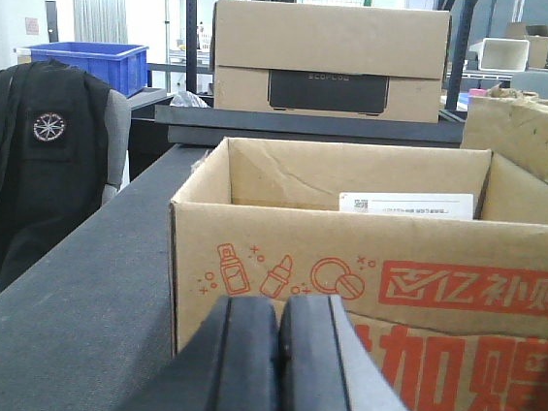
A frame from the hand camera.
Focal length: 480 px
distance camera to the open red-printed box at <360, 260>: 224 mm.
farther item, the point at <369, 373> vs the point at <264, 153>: The point at <264, 153>.
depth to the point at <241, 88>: 993 mm.
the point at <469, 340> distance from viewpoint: 230 mm.
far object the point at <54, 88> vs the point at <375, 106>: The point at <54, 88>.
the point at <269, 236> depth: 226 mm.
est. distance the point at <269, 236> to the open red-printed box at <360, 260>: 44 mm.
